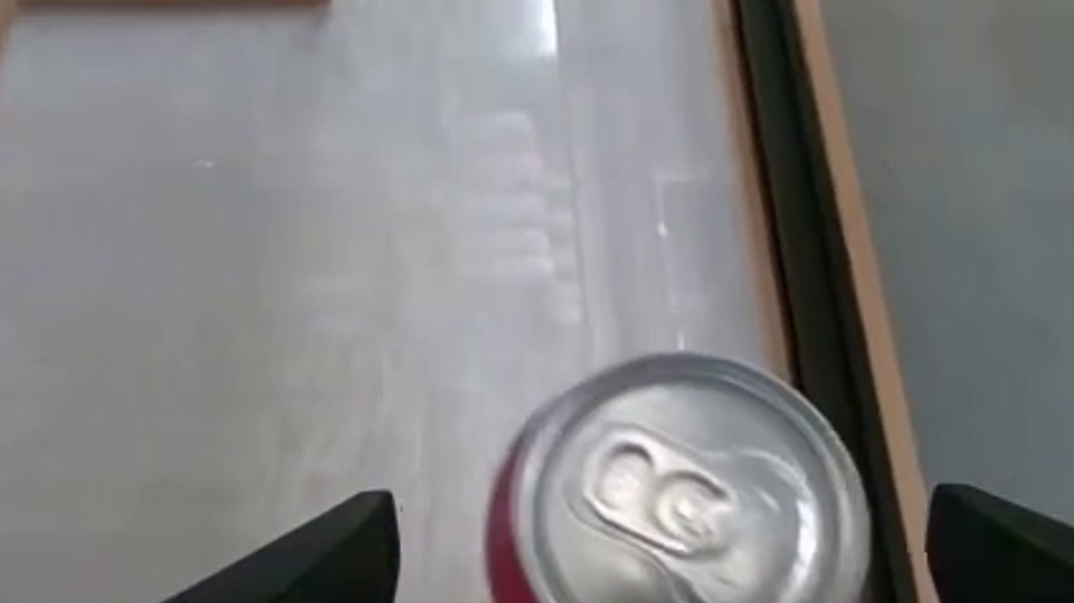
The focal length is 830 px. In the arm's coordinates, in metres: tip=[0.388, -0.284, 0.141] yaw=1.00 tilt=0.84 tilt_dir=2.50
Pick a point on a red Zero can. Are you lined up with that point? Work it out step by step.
Red Zero can: at (675, 513)
Spot straight below the gripper: (638, 584)
Gap right in the image: about 0.007 m
Gap up in the image: about 0.012 m
Image right, in the arm's axes = (cos(yaw), sin(yaw)) = (cos(1.00), sin(1.00)) = (0.540, 0.841)
Image up, in the arm's axes = (-sin(yaw), cos(yaw)) = (-0.841, 0.540)
Move = gap right * image right + gap up * image up = 0.007 * (0.540, 0.841) + 0.012 * (-0.841, 0.540) = (-0.006, 0.012) m
New position = tip + move = (0.388, -0.284) + (-0.006, 0.012) = (0.382, -0.272) m
Length of the move = sqrt((-0.006)^2 + 0.012^2) = 0.013 m
Lined up (within 0.02 m)? 0.013 < 0.02, so yes
